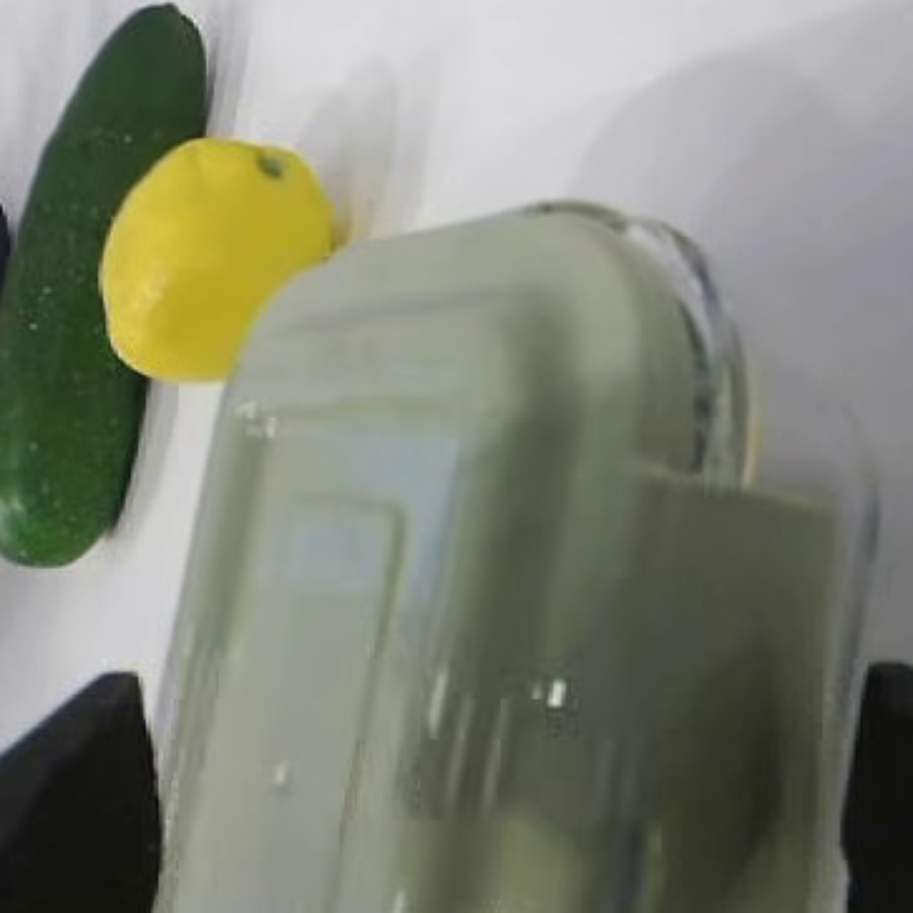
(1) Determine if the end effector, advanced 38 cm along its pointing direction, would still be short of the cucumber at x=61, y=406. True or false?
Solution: false
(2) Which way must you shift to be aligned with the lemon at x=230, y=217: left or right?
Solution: left
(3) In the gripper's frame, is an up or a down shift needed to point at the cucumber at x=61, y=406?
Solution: down
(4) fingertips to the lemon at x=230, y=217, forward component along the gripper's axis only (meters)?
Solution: 0.166
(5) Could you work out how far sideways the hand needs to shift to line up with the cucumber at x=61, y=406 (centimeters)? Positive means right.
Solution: -11.8
